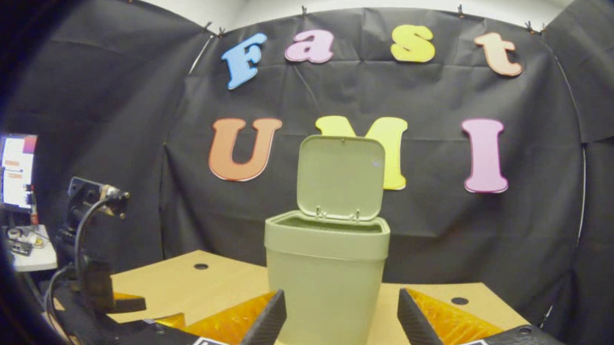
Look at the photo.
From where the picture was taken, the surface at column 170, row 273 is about 64.0 cm away.
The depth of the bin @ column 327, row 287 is 31.5 cm.
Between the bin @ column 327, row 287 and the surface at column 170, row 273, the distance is 63.8 cm.
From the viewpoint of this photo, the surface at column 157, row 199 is 96.9 cm away.
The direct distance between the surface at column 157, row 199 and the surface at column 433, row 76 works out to 136.5 cm.
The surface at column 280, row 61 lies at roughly 102.2 cm from the camera.
